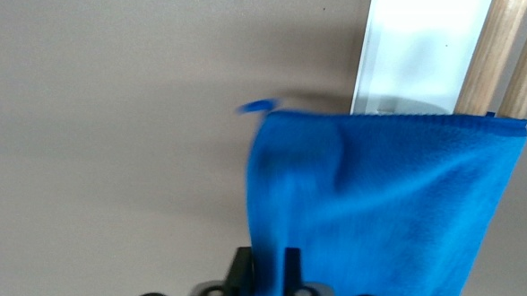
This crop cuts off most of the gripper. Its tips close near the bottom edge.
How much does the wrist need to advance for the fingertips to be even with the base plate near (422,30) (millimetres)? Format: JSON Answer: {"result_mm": 137}
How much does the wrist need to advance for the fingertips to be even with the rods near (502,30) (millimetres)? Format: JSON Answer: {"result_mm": 6}
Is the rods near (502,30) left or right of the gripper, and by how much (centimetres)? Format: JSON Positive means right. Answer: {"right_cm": 10.9}
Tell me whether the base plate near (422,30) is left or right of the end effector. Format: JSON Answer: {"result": "right"}
